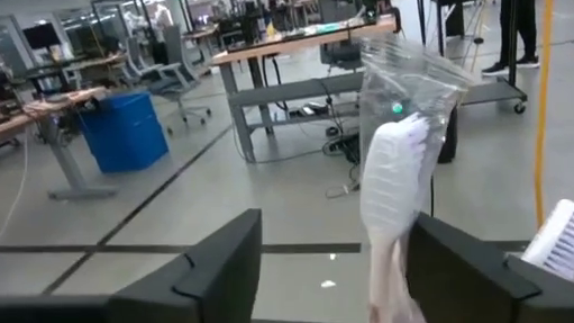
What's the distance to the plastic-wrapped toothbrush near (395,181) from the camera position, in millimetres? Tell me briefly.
The distance from the camera to the plastic-wrapped toothbrush near (395,181) is 92 mm.
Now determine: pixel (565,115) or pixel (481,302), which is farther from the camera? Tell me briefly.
Ranking pixel (565,115) and pixel (481,302) by depth, the farther comes out as pixel (565,115).
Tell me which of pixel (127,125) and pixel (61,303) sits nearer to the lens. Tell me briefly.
Comparing pixel (127,125) and pixel (61,303), the smaller distance from the camera belongs to pixel (61,303).
